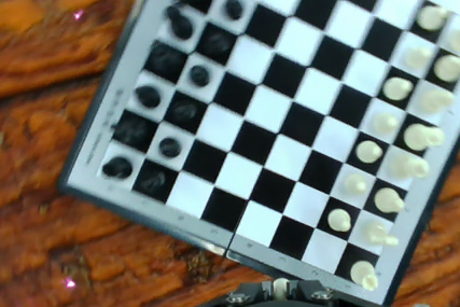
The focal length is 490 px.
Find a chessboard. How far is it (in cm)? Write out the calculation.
Location: (298, 73)
Edges: (125, 29), (448, 169)
Size in the image = sqrt((448 - 125)**2 + (169 - 29)**2) = 352 px
True size ~ 21.8 cm
Depth = focal length * true size / size in the image = 490 * 21.8 / 352 = 30.3 cm
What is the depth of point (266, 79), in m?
0.299
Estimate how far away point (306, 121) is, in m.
0.302
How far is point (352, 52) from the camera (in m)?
0.302
